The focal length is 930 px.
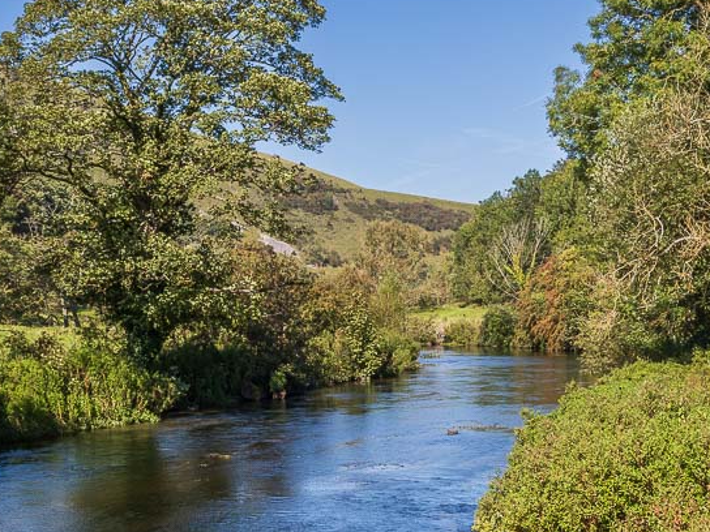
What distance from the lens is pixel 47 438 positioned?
92.4 feet

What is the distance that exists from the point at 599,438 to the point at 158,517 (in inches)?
400

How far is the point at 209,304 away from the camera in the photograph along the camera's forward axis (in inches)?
1233

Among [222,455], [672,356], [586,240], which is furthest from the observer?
[586,240]

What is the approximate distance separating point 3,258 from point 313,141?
39.9 feet

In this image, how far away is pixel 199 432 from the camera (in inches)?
1166

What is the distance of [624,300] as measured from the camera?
1067 inches

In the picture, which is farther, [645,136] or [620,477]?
[645,136]

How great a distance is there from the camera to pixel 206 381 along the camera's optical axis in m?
37.7

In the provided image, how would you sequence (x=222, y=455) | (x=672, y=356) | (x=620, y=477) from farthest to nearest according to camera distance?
(x=672, y=356) > (x=222, y=455) > (x=620, y=477)

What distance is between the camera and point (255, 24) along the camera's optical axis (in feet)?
104

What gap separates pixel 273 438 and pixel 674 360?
1246 cm

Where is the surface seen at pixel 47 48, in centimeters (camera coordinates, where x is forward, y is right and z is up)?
(3099, -1023, 720)

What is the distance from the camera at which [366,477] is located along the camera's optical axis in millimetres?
21474

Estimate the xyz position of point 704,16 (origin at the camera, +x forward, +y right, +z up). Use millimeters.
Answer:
(24274, 8804, 6278)

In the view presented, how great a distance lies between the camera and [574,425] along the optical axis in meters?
12.4

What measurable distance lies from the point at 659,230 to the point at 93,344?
19826mm

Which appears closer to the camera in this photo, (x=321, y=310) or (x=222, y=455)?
(x=222, y=455)

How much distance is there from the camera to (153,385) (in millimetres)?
33266

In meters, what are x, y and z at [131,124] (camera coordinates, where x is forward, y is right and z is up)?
(32.47, -7.83, 4.92)

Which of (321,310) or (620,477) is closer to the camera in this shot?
(620,477)

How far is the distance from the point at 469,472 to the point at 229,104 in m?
16.0

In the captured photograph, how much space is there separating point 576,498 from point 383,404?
2805 centimetres
